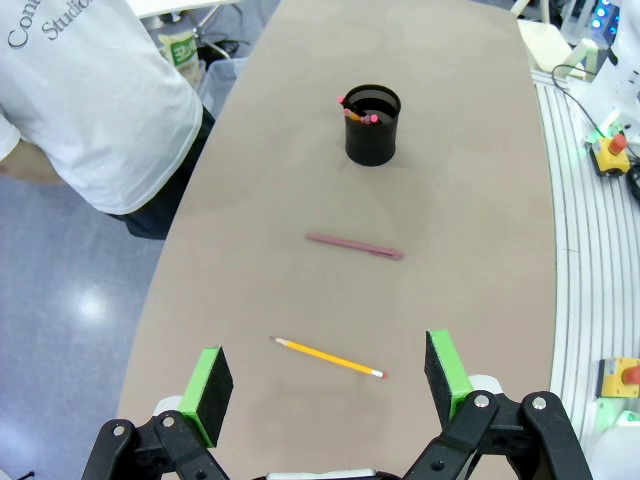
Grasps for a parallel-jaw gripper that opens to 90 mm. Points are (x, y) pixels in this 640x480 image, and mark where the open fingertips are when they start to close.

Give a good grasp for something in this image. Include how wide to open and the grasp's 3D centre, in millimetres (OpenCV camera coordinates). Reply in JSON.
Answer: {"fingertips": [[339, 123], [401, 117]], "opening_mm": 89, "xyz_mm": [69, -180, 490]}

